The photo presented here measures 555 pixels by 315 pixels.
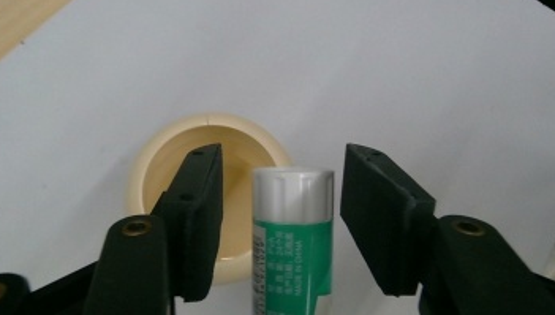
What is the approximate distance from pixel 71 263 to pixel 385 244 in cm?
25.8

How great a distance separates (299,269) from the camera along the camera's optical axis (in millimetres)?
91

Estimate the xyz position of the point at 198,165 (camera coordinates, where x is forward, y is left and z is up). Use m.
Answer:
(0.095, 0.022, -0.002)

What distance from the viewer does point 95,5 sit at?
0.314 meters

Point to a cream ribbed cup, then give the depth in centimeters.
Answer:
(163, 149), 19.4 centimeters

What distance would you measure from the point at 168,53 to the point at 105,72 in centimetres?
5.9

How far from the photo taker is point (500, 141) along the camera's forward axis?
0.351 meters

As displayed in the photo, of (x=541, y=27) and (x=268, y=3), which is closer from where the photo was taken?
(x=268, y=3)

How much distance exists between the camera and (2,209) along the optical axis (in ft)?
0.835

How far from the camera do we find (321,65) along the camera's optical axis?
0.339m

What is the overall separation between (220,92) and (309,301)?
0.250 metres

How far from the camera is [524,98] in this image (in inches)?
14.62

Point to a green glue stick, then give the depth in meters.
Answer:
(293, 247), 0.092 meters

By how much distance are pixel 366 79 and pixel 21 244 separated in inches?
13.08

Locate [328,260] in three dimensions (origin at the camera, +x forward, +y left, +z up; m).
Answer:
(0.095, -0.014, -0.029)

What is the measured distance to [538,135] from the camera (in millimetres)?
361

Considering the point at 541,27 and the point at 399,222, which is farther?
the point at 541,27

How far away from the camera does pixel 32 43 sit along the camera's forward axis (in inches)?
11.60

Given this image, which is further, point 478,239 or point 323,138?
point 323,138
